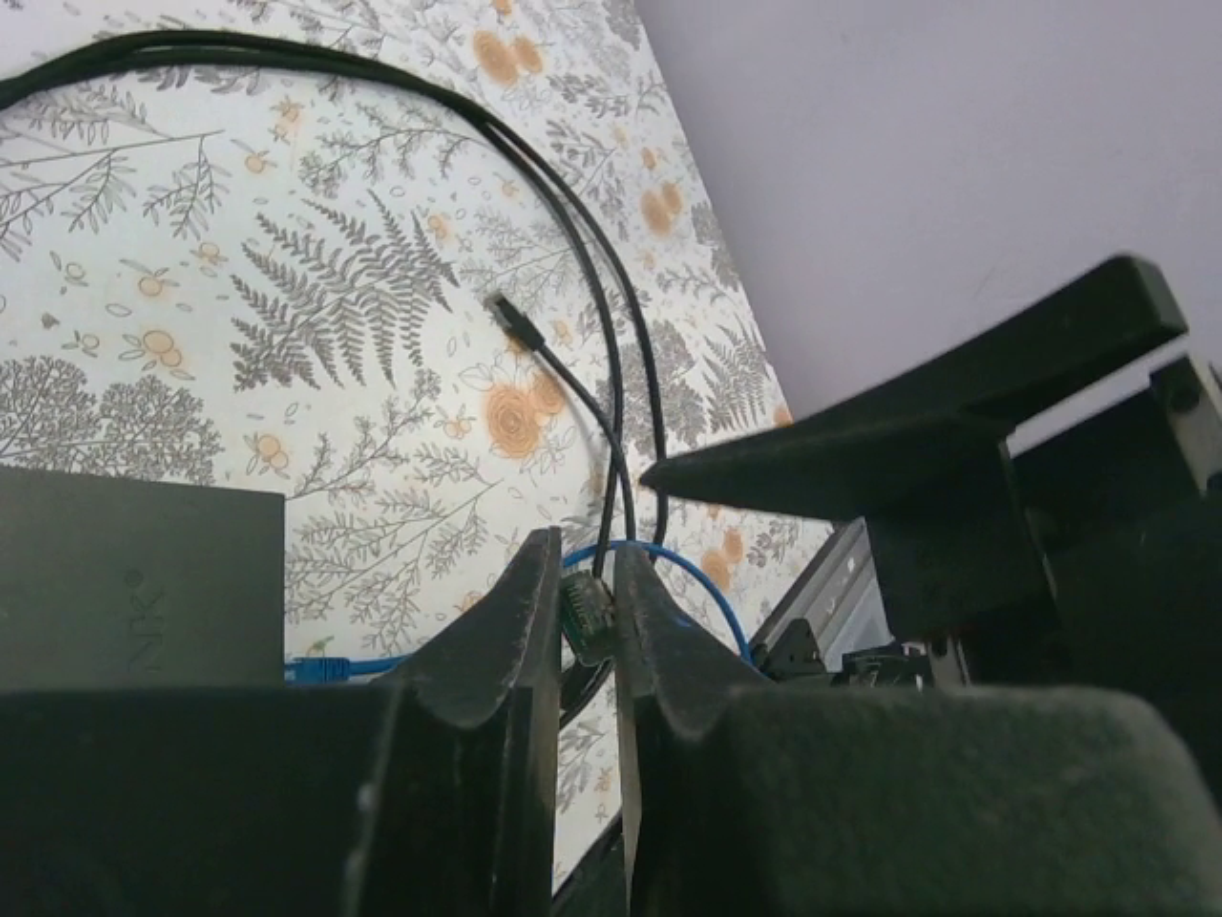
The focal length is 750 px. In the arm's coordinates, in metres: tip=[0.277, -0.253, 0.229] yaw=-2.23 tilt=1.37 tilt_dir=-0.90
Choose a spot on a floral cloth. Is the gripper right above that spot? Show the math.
Floral cloth: at (252, 258)
Spot straight below the gripper: (190, 642)
Gap right in the image ≈ 0.001 m
Gap up in the image ≈ 0.177 m
Image right, in the arm's axes = (cos(yaw), sin(yaw)) = (cos(-2.23), sin(-2.23)) = (-0.612, -0.790)
Image up, in the arm's axes = (-sin(yaw), cos(yaw)) = (0.790, -0.612)
Move = gap right × image right + gap up × image up = 0.001 × (-0.612, -0.790) + 0.177 × (0.790, -0.612) = (0.139, -0.109) m
Goal = tip + move = (0.277, -0.253) + (0.139, -0.109) = (0.416, -0.362) m
Length of the move = √(0.139² + (-0.109)²) = 0.177 m
Lined up (within 0.02 m)? 0.177 ≥ 0.02, so no
